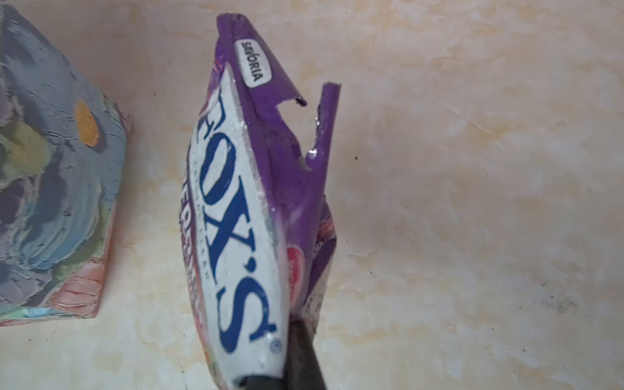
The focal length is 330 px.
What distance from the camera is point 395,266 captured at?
0.317 metres

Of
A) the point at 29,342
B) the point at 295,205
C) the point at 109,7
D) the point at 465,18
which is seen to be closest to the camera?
the point at 295,205

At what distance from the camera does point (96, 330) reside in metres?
0.311

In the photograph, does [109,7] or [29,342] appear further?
[109,7]

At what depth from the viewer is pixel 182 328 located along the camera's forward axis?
1.015 ft

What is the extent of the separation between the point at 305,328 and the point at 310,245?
0.79 inches

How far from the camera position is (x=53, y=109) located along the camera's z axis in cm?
20.9

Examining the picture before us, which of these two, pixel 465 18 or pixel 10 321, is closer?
pixel 10 321

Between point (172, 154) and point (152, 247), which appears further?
point (172, 154)

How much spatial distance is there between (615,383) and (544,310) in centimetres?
5.8

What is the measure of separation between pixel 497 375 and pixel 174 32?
481mm

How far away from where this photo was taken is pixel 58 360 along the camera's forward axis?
305 mm

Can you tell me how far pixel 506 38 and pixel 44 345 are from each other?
0.564 m

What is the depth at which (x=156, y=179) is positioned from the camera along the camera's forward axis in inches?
13.77

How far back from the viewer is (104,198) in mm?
284

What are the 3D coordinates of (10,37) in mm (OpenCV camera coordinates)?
(-178, -86, 170)

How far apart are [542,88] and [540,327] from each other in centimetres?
22.1

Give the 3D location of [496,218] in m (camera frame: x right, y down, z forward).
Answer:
(0.168, 0.017, 0.325)

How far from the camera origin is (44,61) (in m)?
0.203

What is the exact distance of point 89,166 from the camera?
25.8 centimetres

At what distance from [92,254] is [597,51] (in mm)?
542

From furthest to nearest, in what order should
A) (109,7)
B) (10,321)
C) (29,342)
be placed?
(109,7) → (29,342) → (10,321)

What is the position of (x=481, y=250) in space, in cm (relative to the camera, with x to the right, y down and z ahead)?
(14.9, 4.3, 31.8)
